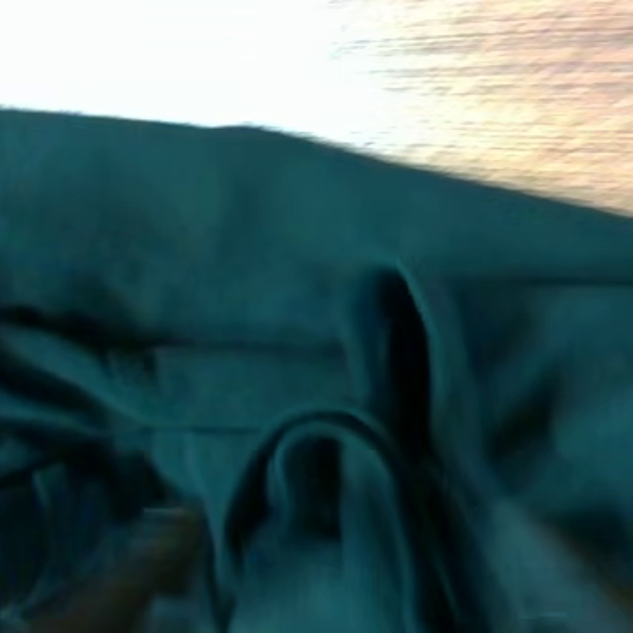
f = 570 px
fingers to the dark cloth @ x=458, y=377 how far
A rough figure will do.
Around 7 centimeters.
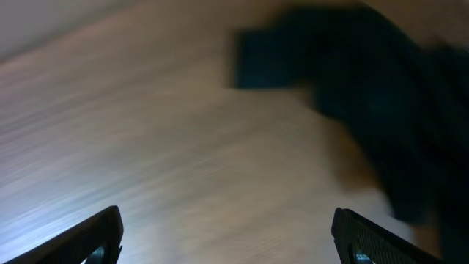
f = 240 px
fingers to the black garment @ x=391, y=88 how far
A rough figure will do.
Around 24 centimeters.
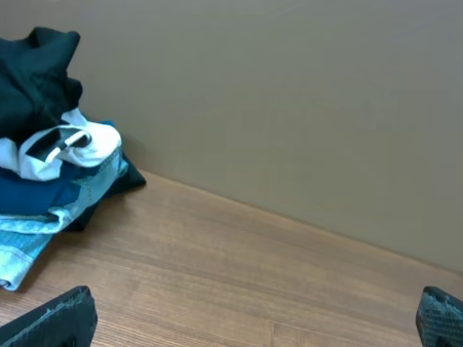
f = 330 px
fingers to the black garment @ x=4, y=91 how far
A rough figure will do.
Around 33 centimeters.
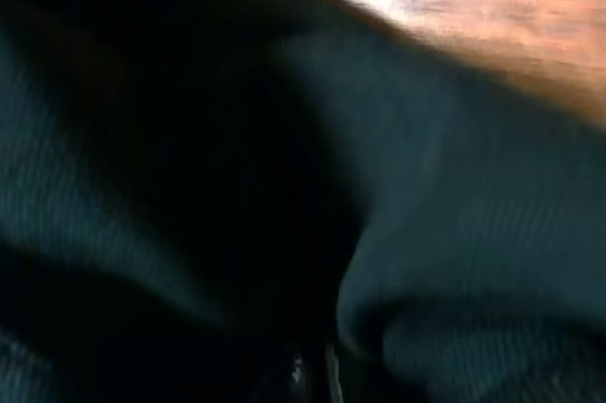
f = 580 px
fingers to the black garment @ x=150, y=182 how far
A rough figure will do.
Around 4 centimeters.
